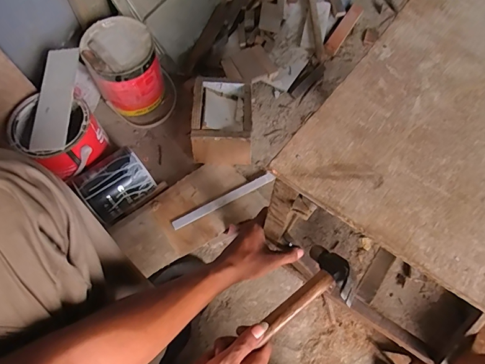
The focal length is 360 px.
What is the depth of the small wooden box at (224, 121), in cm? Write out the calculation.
Endpoints: (221, 78), (221, 164)
Physical size: about 19.0 cm
Size in pixels = 164 - 78 = 86 px
Depth = focal length * physical size / size in pixels = 360 * 19.0 / 86 = 79.5 cm
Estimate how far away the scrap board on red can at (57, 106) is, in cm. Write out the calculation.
Endpoints: (66, 48), (46, 151)
Physical size: about 20.4 cm
Size in pixels = sqrt((66 - 46)^2 + (151 - 48)^2) = 105 px
Depth = focal length * physical size / size in pixels = 360 * 20.4 / 105 = 69.9 cm
